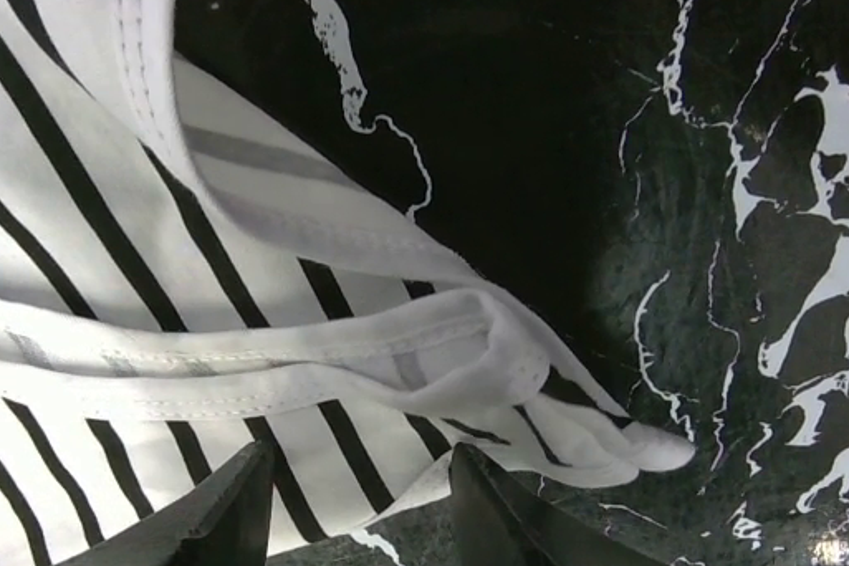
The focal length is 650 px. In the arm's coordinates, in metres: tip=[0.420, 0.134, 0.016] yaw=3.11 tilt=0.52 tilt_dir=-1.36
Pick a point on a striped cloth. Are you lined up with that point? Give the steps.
Striped cloth: pixel (105, 282)
Going straight down, the gripper lands at: (363, 449)
Gap right in the picture: about -0.057 m
Gap up in the picture: about 0.040 m
Picture right, in the arm's axes = (cos(yaw), sin(yaw)) = (cos(3.11), sin(3.11)) = (-1.000, 0.032)
Picture up, in the arm's axes = (-sin(yaw), cos(yaw)) = (-0.032, -1.000)
Move = gap right * picture right + gap up * picture up = -0.057 * (-1.000, 0.032) + 0.040 * (-0.032, -1.000) = (0.056, -0.042) m
New position = tip + move = (0.420, 0.134) + (0.056, -0.042) = (0.476, 0.092) m
Distance to move = sqrt(0.056^2 + (-0.042)^2) = 0.070 m
Lined up (within 0.02 m)? 0.070 >= 0.02, so no
